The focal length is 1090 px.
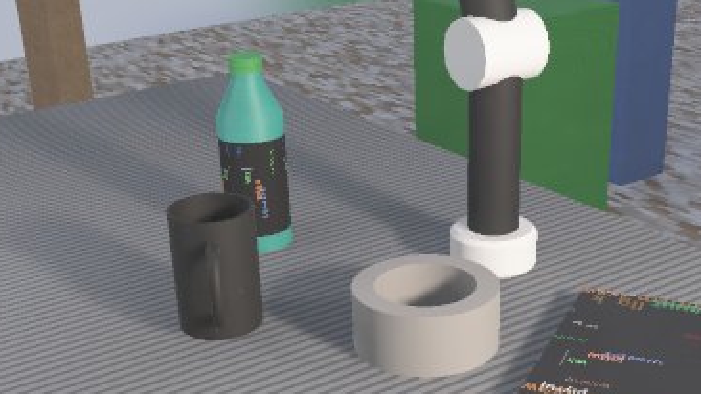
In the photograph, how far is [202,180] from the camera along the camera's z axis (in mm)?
1192

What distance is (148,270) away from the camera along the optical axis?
3.186ft

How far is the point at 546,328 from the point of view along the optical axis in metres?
0.84

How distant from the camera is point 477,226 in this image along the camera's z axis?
924mm

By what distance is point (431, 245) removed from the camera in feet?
3.27

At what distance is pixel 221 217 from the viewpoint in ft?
2.86

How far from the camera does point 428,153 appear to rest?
1.25m

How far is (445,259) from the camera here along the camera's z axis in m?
0.85
